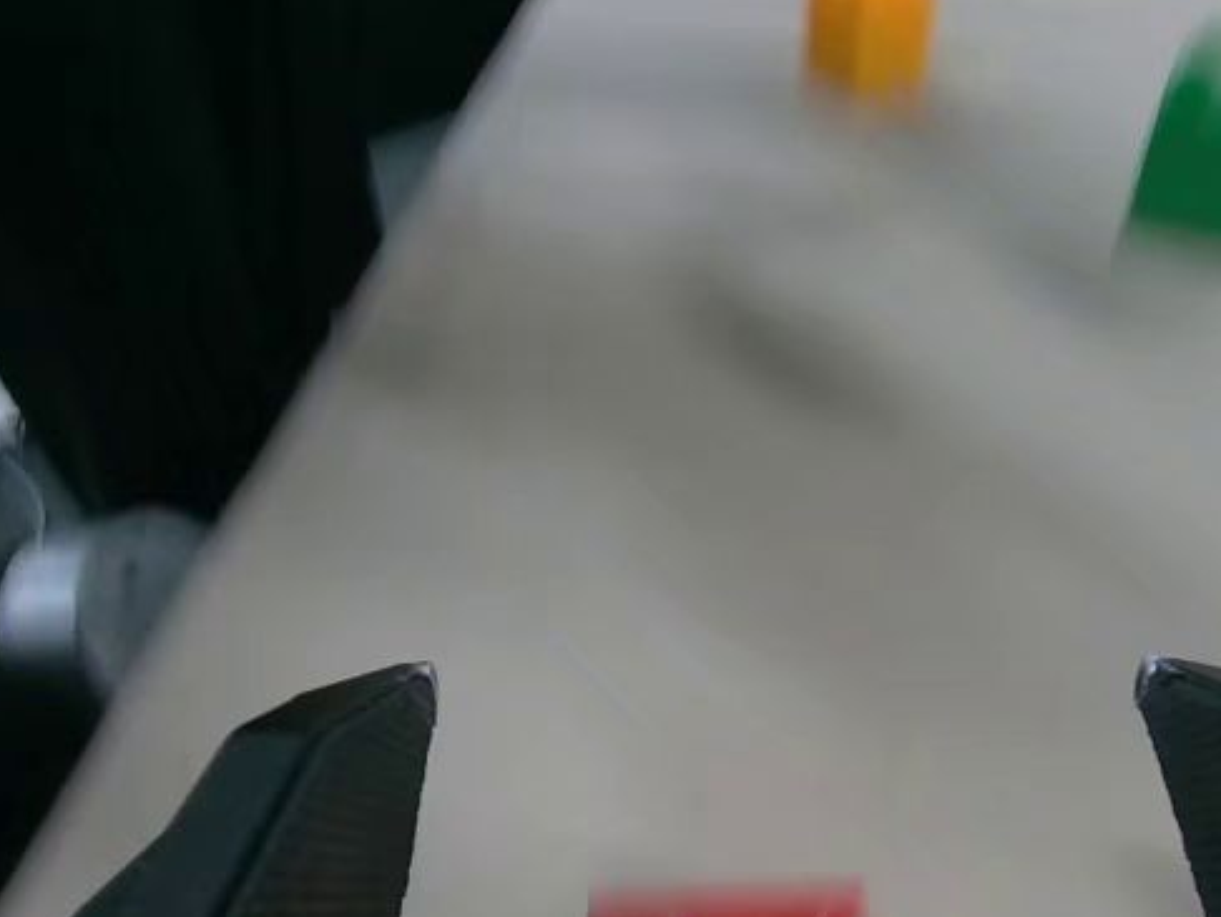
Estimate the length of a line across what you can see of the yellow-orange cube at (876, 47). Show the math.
Actual size ≈ 4.0 cm
Endpoints: (805, 47), (928, 47)
Apparent size = 928 - 805 = 123 px
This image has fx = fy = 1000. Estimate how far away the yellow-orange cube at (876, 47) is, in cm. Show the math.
Distance = focal length * actual size / apparent size = 1000 * 4.0 / 123 = 32.5 cm
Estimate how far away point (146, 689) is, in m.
0.180
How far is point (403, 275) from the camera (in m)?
0.274
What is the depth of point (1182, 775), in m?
0.095
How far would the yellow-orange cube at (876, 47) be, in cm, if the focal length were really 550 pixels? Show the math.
Distance = focal length * actual size / apparent size = 550 * 4.0 / 123 = 17.9 cm
